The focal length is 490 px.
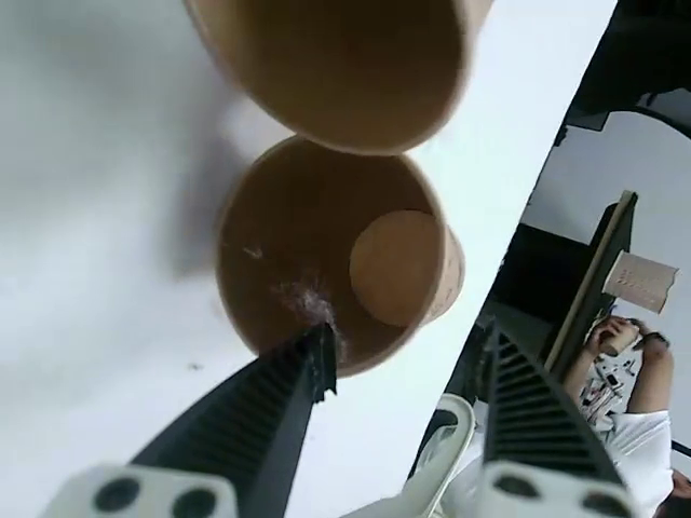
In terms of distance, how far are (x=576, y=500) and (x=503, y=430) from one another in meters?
0.02

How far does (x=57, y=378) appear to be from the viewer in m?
0.14

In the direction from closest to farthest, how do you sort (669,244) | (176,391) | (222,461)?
(222,461) < (176,391) < (669,244)

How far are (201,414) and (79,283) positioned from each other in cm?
6.5

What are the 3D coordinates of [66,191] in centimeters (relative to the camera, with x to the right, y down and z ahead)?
(-7.2, -1.7, 12.2)

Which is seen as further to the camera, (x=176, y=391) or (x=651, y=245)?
(x=651, y=245)

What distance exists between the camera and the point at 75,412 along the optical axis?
0.478 ft

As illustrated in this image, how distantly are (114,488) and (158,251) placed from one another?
0.09 m

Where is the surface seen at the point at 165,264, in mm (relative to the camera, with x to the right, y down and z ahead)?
(-60, 2, 155)

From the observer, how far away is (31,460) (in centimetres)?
13.9

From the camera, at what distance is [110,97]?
123 mm

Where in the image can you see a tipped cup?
(336,254)

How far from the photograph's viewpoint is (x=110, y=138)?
127mm

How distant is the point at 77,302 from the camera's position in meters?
0.14

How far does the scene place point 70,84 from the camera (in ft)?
0.38

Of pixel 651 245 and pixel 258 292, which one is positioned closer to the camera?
pixel 258 292

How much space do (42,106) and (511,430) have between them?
0.398 feet

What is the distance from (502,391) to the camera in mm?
98
